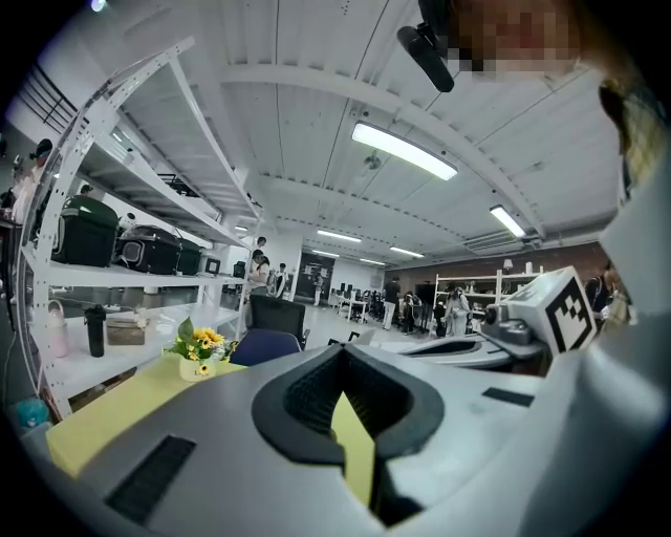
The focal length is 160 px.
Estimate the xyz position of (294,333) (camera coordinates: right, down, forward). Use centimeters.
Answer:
(-38.4, 58.2, 129.2)

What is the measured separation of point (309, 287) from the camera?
17.226 ft

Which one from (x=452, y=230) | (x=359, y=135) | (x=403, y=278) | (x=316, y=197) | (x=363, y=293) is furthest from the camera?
(x=403, y=278)

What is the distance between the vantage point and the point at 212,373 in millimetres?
389

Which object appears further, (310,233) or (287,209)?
(310,233)

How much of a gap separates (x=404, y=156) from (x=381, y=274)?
4.163 metres

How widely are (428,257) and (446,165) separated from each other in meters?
3.870

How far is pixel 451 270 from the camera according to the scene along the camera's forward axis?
13.450 ft

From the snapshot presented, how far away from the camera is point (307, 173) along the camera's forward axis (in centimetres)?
244.3

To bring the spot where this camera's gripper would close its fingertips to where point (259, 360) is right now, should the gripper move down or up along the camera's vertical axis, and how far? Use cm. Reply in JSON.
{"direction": "down", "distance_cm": 46.0}

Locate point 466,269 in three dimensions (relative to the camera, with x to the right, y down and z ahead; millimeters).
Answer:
(3547, 71, 3689)

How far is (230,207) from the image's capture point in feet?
5.475

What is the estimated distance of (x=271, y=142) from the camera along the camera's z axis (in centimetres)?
178.5

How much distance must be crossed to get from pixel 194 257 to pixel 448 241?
5048mm

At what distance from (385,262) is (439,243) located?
1751 millimetres

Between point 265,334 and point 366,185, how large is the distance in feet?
8.622

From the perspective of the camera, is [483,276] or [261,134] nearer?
[261,134]

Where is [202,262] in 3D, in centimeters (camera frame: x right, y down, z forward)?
(-117.4, -3.2, 112.7)

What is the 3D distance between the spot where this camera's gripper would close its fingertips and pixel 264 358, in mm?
891

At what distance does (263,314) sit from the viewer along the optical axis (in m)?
1.236

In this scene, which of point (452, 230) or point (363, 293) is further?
point (363, 293)

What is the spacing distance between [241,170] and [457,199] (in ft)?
11.805

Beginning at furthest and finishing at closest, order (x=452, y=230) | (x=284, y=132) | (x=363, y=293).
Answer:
(x=363, y=293) > (x=452, y=230) > (x=284, y=132)

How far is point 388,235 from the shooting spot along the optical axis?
4412 mm

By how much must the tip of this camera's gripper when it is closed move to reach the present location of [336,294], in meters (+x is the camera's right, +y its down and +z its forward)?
(-0.076, 0.846, 4.943)

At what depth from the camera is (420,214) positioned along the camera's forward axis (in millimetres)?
3033

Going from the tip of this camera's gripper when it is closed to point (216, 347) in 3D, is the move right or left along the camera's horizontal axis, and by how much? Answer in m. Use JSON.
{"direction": "left", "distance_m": 0.413}
